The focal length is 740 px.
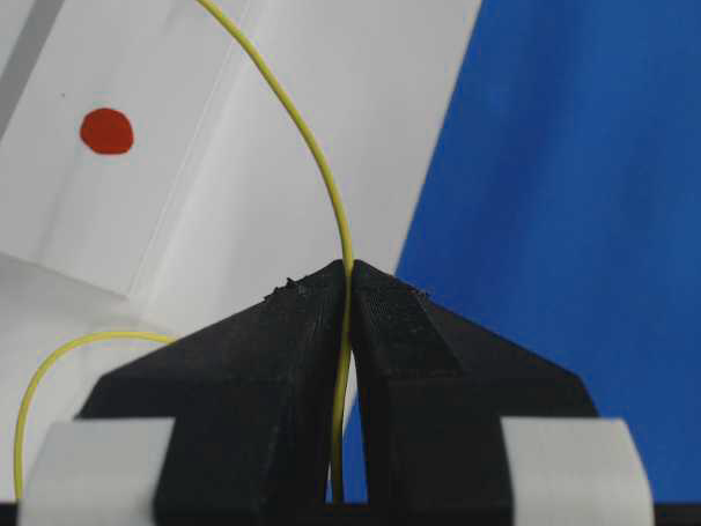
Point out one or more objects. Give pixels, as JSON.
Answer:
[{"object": "thin yellow solder", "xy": [318, 154]}]

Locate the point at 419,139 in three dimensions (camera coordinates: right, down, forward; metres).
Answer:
(0.027, -0.048, 0.286)

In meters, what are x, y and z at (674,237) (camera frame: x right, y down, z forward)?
(0.142, -0.011, 0.323)

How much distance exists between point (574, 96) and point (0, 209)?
231mm

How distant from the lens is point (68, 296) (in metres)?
0.248

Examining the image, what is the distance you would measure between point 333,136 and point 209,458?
0.219m

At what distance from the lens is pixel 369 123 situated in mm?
280

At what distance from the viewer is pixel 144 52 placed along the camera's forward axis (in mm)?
243

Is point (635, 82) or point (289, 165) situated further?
point (635, 82)

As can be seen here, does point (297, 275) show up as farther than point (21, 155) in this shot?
Yes

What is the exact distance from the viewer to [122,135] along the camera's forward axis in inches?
9.45

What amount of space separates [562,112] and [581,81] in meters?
0.017

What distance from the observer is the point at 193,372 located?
80 millimetres

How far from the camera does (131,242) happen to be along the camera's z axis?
239mm

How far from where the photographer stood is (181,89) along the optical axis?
0.807 ft

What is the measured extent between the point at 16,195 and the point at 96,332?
53 mm

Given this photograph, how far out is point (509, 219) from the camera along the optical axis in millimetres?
306

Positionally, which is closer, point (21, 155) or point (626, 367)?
point (21, 155)
